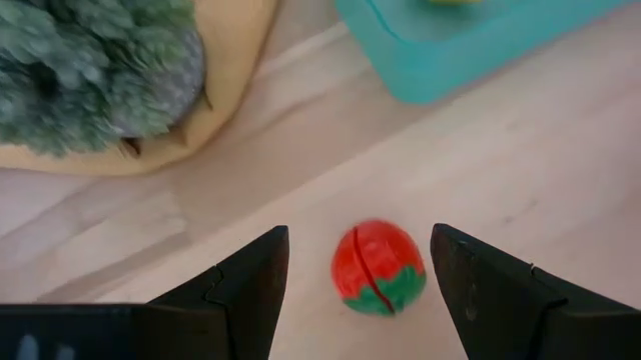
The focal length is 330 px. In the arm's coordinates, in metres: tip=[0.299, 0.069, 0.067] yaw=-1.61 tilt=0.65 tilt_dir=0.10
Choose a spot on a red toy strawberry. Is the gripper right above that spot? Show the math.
Red toy strawberry: pixel (377, 263)
Going straight down, the gripper lands at: (355, 251)
Gap right in the image ≈ 0.009 m
Gap up in the image ≈ -0.006 m
Image right, in the arm's axes = (cos(yaw), sin(yaw)) = (cos(-1.61), sin(-1.61)) = (-0.039, -0.999)
Image up, in the arm's axes = (-sin(yaw), cos(yaw)) = (0.999, -0.039)
Move = gap right * image right + gap up * image up = 0.009 * (-0.039, -0.999) + (-0.006) * (0.999, -0.039) = (-0.006, -0.009) m
Target = tip + move = (0.299, 0.069) + (-0.006, -0.009) = (0.293, 0.060) m
Distance to move = sqrt((-0.006)^2 + (-0.009)^2) = 0.011 m
Lined up (within 0.02 m)? 0.011 < 0.02, so yes
